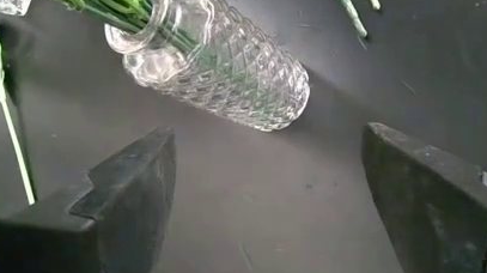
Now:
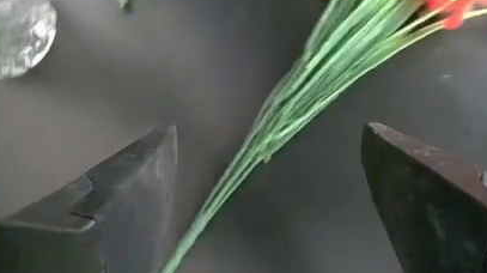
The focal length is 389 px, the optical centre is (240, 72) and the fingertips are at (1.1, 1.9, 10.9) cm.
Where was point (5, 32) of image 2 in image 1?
[281, 94]
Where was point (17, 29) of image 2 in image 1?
[287, 89]
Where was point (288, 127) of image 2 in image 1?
out of view
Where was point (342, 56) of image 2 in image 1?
out of view
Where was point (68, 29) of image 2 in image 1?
[319, 82]
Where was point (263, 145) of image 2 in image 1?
out of view
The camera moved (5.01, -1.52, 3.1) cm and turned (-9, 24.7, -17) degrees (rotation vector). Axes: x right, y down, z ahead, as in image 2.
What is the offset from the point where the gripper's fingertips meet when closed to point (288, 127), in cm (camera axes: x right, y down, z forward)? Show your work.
Match in image 1: out of view, so can't triangulate
Depth by eye ~ 19.0 cm
Right of the camera = (x - centre x) * depth / focal length = (288 - 240) * 19.0 / 389 = 2.3 cm
Down from the camera = (y - centre y) * depth / focal length = (127 - 72) * 19.0 / 389 = 2.7 cm
Offset = (right, down, depth) - fingertips = (2.3, 2.7, 19.0) - (1.1, 1.9, 10.9) = (1.2, 0.8, 8.1) cm
Is that point where the fingertips would close? no
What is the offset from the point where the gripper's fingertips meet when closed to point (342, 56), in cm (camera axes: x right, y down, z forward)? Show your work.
Match in image 1: out of view, so can't triangulate
Depth by eye ~ 19.0 cm
Right of the camera = (x - centre x) * depth / focal length = (342 - 240) * 19.0 / 389 = 5.0 cm
Down from the camera = (y - centre y) * depth / focal length = (56 - 72) * 19.0 / 389 = -0.8 cm
Offset = (right, down, depth) - fingertips = (5.0, -0.8, 19.0) - (1.1, 1.9, 10.9) = (3.9, -2.7, 8.1) cm
Is that point where the fingertips would close? no
